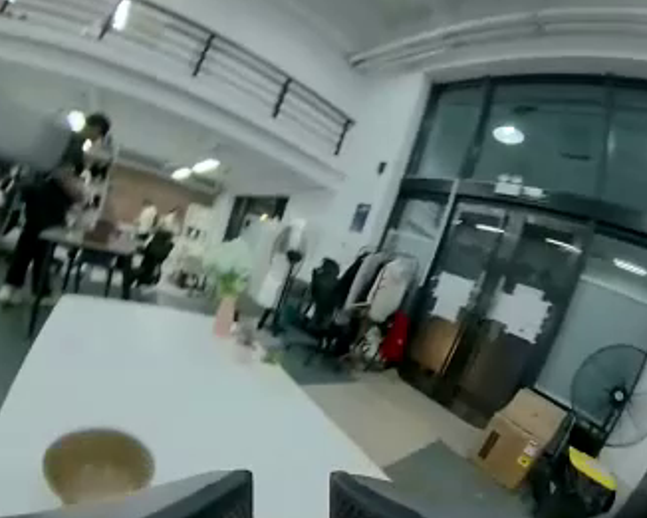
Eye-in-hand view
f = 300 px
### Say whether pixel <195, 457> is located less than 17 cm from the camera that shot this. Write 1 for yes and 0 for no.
0

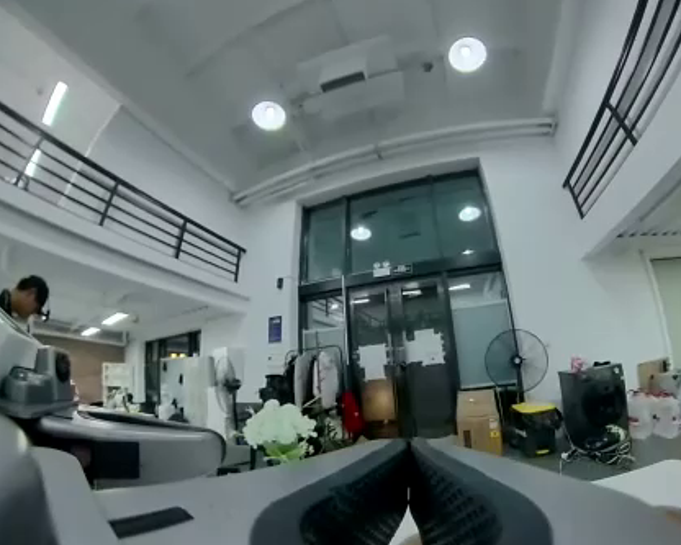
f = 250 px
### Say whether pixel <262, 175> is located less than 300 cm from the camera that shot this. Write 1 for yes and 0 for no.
0

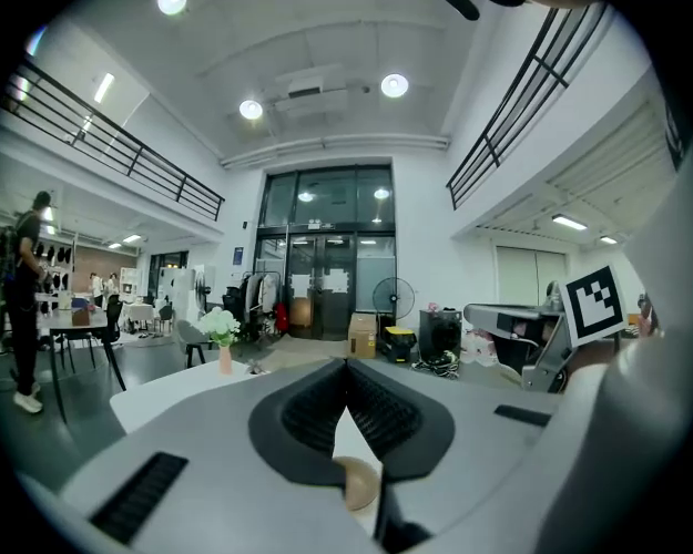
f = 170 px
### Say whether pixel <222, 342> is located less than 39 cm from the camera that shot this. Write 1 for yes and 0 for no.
0

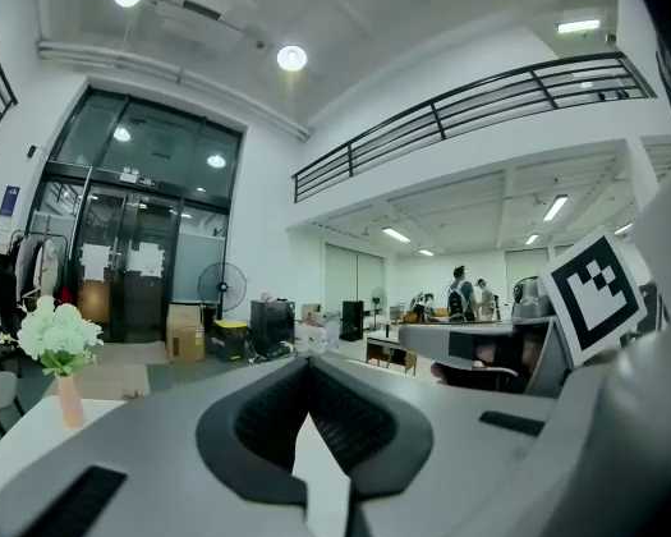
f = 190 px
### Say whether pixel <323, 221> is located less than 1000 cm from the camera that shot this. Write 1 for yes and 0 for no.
1

